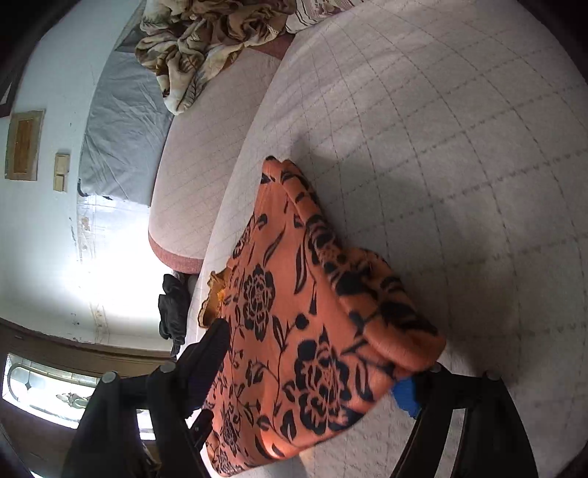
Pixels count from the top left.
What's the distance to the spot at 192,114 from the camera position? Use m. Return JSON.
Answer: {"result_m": 0.450}
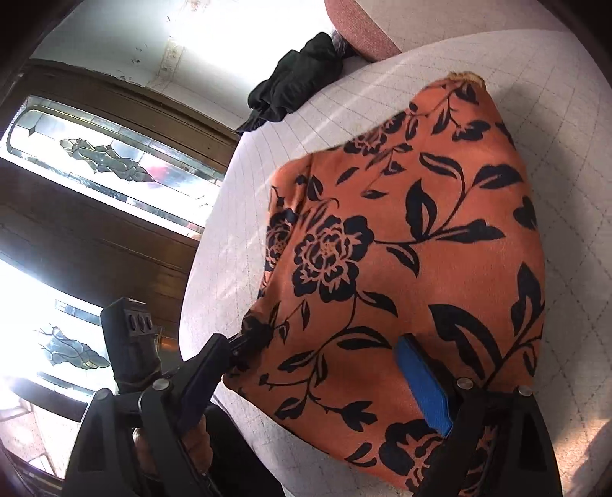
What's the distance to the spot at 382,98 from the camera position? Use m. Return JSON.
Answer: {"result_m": 0.268}
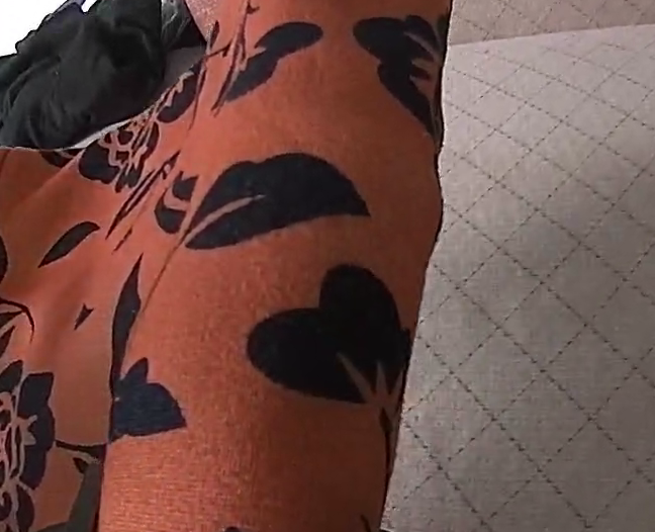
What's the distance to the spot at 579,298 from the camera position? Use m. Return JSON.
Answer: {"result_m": 0.301}
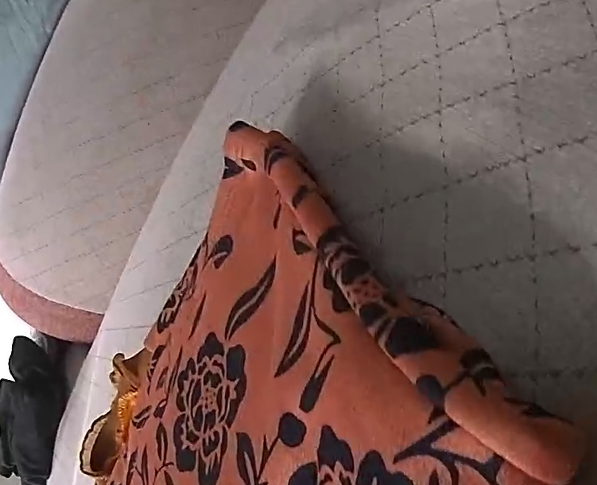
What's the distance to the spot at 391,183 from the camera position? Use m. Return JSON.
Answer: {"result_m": 0.197}
